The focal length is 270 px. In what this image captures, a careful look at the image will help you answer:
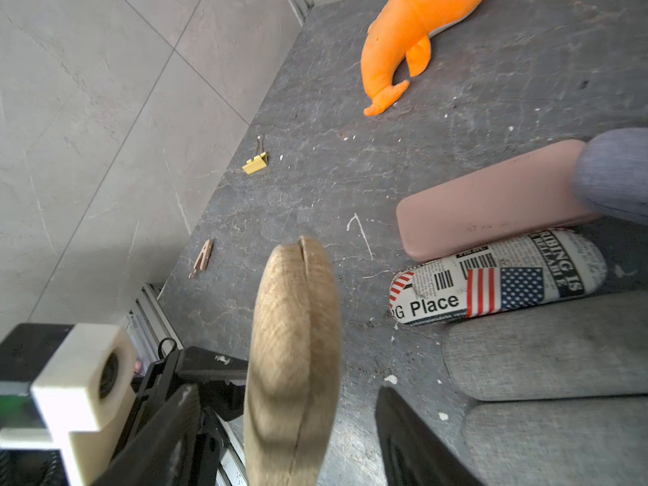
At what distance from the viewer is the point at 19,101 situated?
35.9cm

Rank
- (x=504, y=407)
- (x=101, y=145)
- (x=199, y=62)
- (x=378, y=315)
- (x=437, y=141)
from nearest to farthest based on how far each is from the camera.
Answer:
(x=504, y=407) < (x=378, y=315) < (x=437, y=141) < (x=101, y=145) < (x=199, y=62)

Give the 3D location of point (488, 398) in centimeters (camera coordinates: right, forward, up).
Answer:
(13.0, 23.9, -11.7)

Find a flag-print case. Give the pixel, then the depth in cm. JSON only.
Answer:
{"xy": [505, 281], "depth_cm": 25.0}

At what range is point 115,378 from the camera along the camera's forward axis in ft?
0.357

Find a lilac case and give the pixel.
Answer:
[640,169]

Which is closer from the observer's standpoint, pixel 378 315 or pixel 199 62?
pixel 378 315

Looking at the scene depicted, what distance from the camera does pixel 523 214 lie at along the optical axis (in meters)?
0.266

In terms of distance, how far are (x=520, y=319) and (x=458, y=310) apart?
0.042 meters

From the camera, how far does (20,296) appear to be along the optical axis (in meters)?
0.432

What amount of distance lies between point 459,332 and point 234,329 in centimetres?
32.2

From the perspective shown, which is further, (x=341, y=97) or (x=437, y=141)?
(x=341, y=97)

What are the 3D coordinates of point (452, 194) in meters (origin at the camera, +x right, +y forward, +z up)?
(0.130, 0.301, 0.047)

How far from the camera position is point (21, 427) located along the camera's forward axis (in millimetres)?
91

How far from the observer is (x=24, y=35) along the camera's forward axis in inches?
13.56

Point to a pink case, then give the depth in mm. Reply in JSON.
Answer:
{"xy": [483, 210], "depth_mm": 282}

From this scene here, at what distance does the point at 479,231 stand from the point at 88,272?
0.672 metres

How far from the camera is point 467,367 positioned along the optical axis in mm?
246

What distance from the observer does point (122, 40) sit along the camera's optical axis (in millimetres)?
430

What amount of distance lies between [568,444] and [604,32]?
1.170ft
